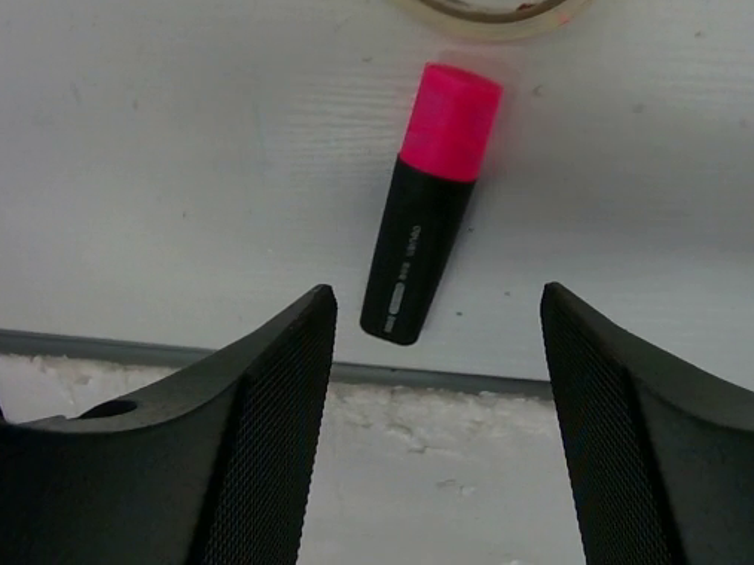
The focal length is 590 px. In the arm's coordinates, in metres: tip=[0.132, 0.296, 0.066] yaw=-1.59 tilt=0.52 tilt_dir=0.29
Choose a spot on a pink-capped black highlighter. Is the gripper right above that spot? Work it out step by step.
Pink-capped black highlighter: at (430, 201)
Spot straight below the gripper: (468, 211)
Gap right in the image: about -0.011 m
Gap up in the image: about 0.005 m
Image right, in the arm's axes = (cos(yaw), sin(yaw)) = (cos(-1.59), sin(-1.59)) = (-0.019, -1.000)
Image up, in the arm's axes = (-sin(yaw), cos(yaw)) = (1.000, -0.019)
Move = gap right * image right + gap up * image up = -0.011 * (-0.019, -1.000) + 0.005 * (1.000, -0.019) = (0.005, 0.011) m
New position = tip + move = (0.132, 0.296) + (0.005, 0.011) = (0.137, 0.307) m
Length of the move = sqrt(0.005^2 + 0.011^2) = 0.012 m
Lined up (within 0.02 m)? 0.012 < 0.02, so yes
